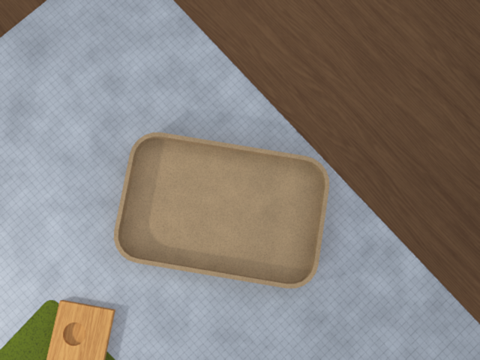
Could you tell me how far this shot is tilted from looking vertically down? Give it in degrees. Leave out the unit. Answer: 8
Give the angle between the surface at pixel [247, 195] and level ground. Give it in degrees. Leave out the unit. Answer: 0
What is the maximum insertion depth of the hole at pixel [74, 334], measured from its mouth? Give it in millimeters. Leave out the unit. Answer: 8
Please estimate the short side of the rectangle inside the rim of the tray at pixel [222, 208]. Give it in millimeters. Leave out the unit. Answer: 209
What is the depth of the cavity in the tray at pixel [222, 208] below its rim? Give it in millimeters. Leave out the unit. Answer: 21
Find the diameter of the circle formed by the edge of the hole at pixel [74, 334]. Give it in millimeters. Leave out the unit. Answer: 38
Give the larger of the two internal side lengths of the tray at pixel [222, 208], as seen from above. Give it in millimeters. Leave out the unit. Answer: 330
